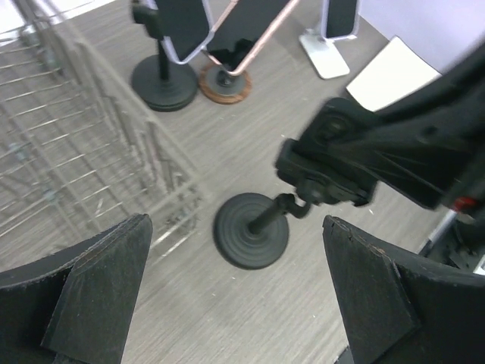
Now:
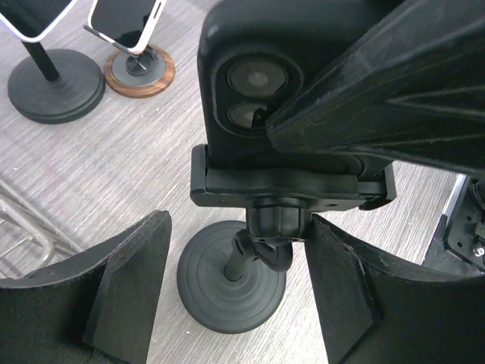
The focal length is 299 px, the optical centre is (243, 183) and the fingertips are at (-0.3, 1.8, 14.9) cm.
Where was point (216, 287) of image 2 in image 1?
[241, 235]
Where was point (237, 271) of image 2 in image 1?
[259, 226]
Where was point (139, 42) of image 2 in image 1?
[237, 67]
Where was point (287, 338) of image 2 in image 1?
[284, 280]
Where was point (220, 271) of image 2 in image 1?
[246, 225]
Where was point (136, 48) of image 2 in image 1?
[234, 72]
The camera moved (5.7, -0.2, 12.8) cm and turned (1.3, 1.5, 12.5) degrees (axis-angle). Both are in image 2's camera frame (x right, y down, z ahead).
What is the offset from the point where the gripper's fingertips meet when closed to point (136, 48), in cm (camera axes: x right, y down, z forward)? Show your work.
Same point in image 1: (234, 72)
Lens distortion: small
With the camera's turn undone = (234, 72) rotated by (-1.3, -1.5, -12.5) degrees = (203, 85)
Shift in x = 203 - 136 = 67 px
Pixels from centre = 203 - 243 = -40 px
Depth = (focal length * move right - pixels from centre * move ahead) / shift = (299 * 5.7 - (-40) * 12.8) / 67 = (1704.3 - (-512)) / 67 = 2216.3 / 67 = 33.1 cm
Right of the camera: about -12.0 cm
Down from the camera: about -15.1 cm
From the fingertips = (right, down, depth) - fingertips = (-12.0, -15.1, 33.1) - (-0.3, 1.8, 14.9) = (-11.7, -16.9, 18.2) cm
Would the fingertips close on that exact spot? no
